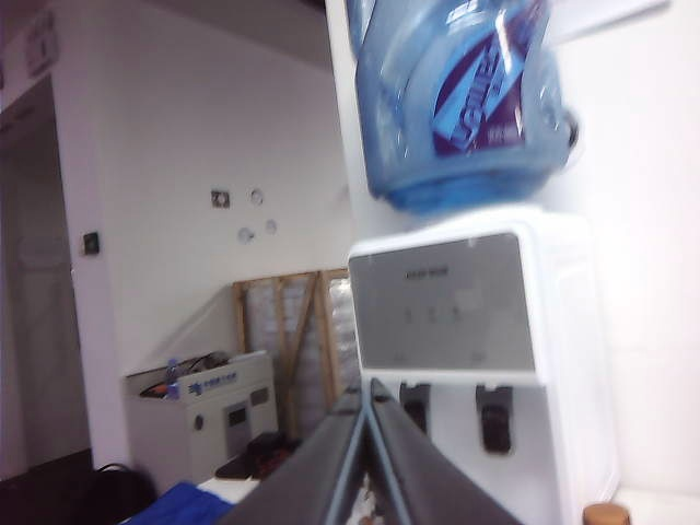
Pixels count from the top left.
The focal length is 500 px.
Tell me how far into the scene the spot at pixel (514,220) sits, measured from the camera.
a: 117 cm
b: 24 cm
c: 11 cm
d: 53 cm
d
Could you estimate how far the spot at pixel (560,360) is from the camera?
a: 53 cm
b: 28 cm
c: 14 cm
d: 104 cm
a
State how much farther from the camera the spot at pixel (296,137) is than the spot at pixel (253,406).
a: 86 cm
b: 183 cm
a
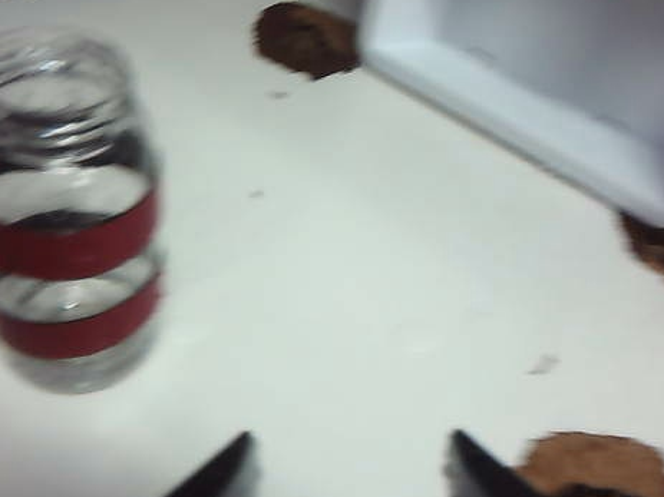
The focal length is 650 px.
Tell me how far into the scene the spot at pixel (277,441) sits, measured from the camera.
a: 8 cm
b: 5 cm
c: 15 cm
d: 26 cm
d
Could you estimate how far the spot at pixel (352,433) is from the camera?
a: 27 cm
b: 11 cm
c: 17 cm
a
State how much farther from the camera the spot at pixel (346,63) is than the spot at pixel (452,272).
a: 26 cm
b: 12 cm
b
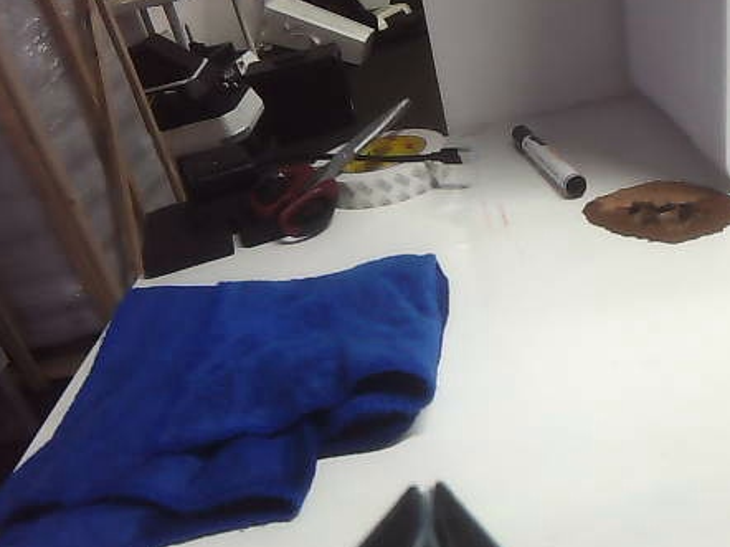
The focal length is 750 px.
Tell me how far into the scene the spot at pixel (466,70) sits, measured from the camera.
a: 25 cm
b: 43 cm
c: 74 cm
c
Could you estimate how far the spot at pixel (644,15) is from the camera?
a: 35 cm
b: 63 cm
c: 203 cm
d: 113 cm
b
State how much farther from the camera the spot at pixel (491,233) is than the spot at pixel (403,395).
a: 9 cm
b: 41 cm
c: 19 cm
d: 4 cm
c
